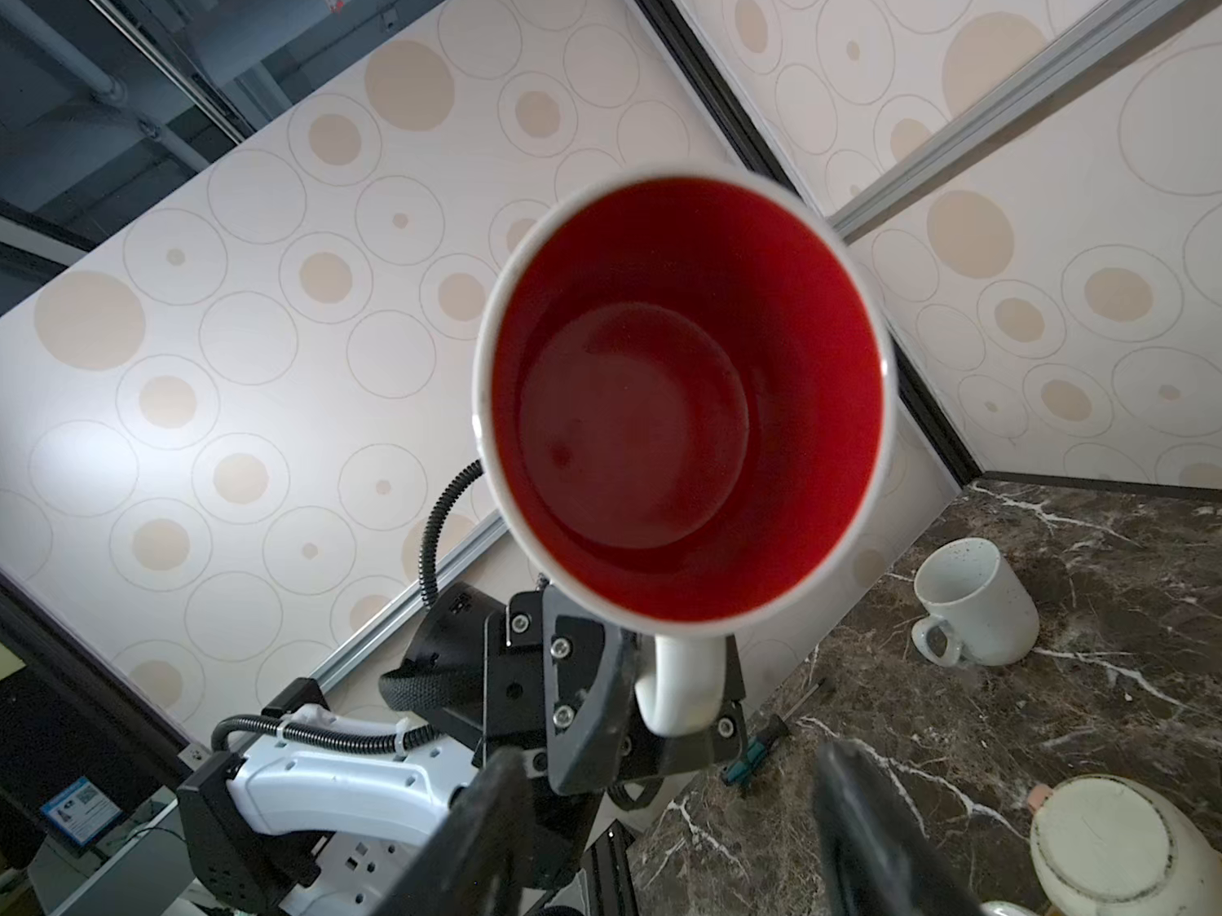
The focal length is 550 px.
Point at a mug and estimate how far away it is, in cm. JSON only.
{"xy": [966, 603], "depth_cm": 52.2}
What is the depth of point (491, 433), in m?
0.08
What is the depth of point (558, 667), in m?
0.20
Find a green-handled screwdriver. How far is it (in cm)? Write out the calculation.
Position in the image: (776, 725)
Endpoints: (729, 785), (821, 679)
Apparent span = √((821 - 729)² + (785 - 679)²) = 140 px
Actual span ≈ 16.5 cm
Depth = focal length · actual span / apparent span = 550 · 16.5 / 140 = 64.8 cm
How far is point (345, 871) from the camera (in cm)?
37.7
